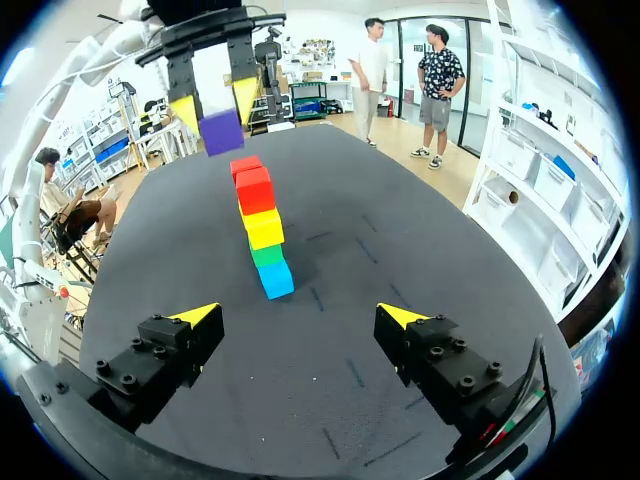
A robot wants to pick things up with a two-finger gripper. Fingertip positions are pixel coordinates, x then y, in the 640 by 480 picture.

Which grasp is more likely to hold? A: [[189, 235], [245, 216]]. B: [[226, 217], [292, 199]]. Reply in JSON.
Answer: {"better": "B", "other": "finger_hits_object"}

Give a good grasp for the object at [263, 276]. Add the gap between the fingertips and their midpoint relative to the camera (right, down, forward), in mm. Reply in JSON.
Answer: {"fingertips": [[231, 211], [285, 196]], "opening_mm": 53, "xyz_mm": [-46, -28, 195]}

